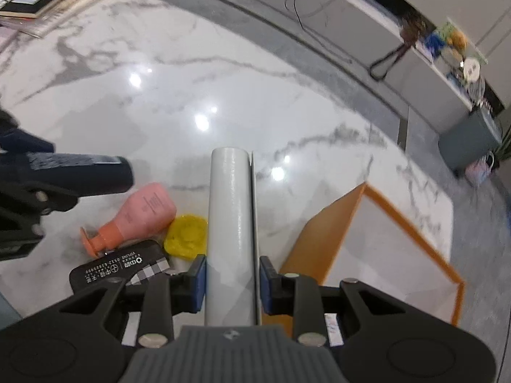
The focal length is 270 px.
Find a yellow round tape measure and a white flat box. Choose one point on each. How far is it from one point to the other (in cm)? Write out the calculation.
Yellow round tape measure: at (187, 235), depth: about 27.8 cm
White flat box: at (232, 215), depth: about 13.9 cm
Gap across the image: about 5.6 cm
Depth gap = 27.8 - 13.9 = 13.9 cm
Total distance = sqrt(gap across the image^2 + depth gap^2) = sqrt(5.6^2 + 13.9^2) = 15.0 cm
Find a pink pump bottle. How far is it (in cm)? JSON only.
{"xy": [140, 217], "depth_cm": 25.1}
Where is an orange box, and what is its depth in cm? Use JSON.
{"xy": [382, 244], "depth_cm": 28.8}
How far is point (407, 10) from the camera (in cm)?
110.9
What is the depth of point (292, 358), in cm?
4.9
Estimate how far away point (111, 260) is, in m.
0.245
